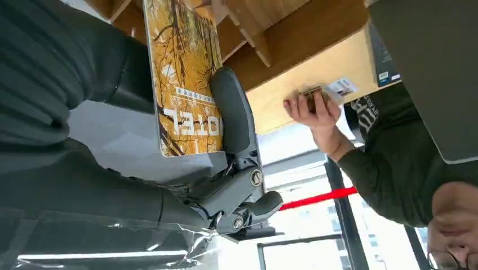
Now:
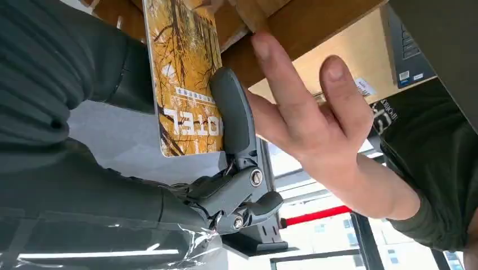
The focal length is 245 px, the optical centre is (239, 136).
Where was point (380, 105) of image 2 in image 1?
[363, 101]
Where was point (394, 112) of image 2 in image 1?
[376, 109]
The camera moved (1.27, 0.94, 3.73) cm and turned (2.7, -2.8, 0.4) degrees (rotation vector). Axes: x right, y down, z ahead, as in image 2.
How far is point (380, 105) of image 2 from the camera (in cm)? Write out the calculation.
Same point in image 1: (363, 101)
Lens distortion: small
Corrected for the turn = (363, 101) rotated by (-2.7, 2.8, -0.4) degrees = (377, 111)
Disparity in y = 111 - 105 = 6 px, too small to triangulate
Depth by eye ≈ 75.6 cm
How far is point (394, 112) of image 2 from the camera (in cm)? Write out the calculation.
Same point in image 1: (376, 109)
Lens distortion: small
Corrected for the turn = (376, 109) rotated by (-2.7, 2.8, -0.4) degrees = (391, 119)
Disparity in y = 119 - 112 = 7 px, too small to triangulate
Depth by eye ≈ 71.5 cm
